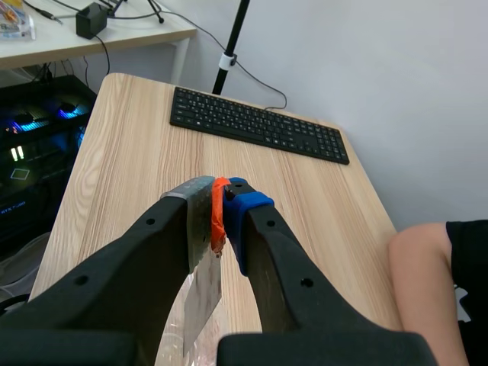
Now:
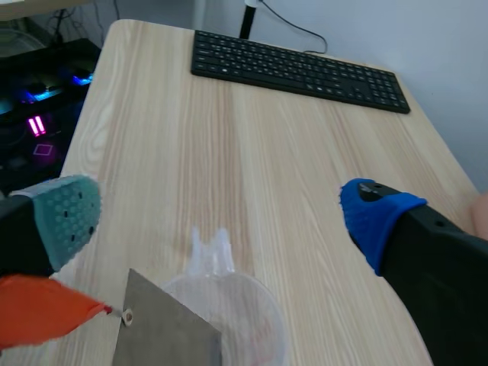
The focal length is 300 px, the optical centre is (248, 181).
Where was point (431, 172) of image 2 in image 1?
[361, 214]
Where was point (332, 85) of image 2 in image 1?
[287, 139]
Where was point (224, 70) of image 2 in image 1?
[198, 123]
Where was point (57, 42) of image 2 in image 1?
[46, 77]
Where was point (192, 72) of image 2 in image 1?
[171, 123]
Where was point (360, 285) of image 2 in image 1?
hidden
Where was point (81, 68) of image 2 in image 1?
[67, 102]
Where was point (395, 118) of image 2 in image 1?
[336, 168]
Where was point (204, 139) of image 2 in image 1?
[178, 181]
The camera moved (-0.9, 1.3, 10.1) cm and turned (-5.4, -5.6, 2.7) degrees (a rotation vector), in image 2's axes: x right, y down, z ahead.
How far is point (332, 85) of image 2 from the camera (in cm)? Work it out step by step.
Match in image 1: (287, 139)
Lens distortion: small
Corrected for the turn = (287, 139) rotated by (5.4, 5.6, -2.7) degrees = (316, 106)
Parallax in y = 106 - 85 = 21 px
Pixels from centre = 106 - 181 = -75 px
Depth = (focal length * move down - pixels from centre * move ahead) / parallax = (300 * 1.3 - (-75) * 10.1) / 21 = (390 - (-757.5)) / 21 = 1147.5 / 21 = 54.6 cm
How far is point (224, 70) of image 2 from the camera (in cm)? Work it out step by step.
Match in image 1: (198, 123)
Lens distortion: small
Corrected for the turn = (198, 123) rotated by (5.4, 5.6, -2.7) degrees = (224, 96)
Parallax in y = 96 - 70 = 26 px
Pixels from centre = 96 - 181 = -85 px
Depth = (focal length * move down - pixels from centre * move ahead) / parallax = (300 * 1.3 - (-85) * 10.1) / 26 = (390 - (-858.5)) / 26 = 1248.5 / 26 = 48.0 cm
